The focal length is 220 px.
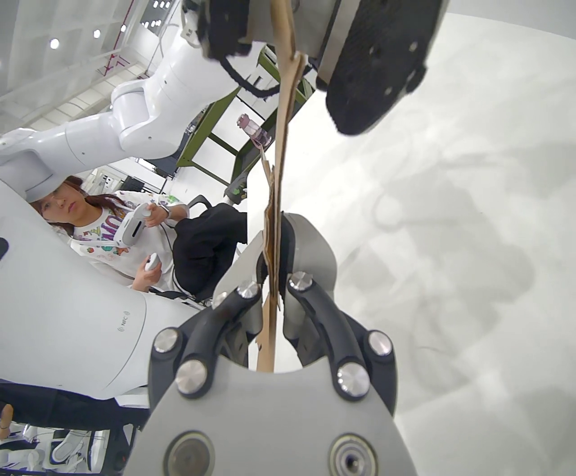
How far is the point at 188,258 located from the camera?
2.856 ft

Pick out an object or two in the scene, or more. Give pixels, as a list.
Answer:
- cardboard (282, 134)

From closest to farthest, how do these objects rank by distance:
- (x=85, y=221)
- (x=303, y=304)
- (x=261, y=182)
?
(x=303, y=304) → (x=261, y=182) → (x=85, y=221)

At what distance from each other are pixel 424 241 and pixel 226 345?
0.24 meters

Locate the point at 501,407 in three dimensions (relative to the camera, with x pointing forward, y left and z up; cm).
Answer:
(13.8, -16.4, -14.0)

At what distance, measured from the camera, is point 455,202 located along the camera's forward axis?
0.735 feet

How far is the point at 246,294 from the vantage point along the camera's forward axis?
81 millimetres

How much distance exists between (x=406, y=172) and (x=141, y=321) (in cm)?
53.1

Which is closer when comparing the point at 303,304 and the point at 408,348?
the point at 303,304

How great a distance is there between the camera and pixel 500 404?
0.459ft

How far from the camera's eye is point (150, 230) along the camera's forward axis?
88.9 cm

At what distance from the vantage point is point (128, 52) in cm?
489.2

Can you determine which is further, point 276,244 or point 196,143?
point 196,143

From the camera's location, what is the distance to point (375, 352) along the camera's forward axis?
0.211 ft

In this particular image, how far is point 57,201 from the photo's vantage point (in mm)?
690

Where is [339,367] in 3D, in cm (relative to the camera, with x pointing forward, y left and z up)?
(5.7, -1.5, -4.0)

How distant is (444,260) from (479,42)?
1.002ft

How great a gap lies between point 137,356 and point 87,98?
6.55 m
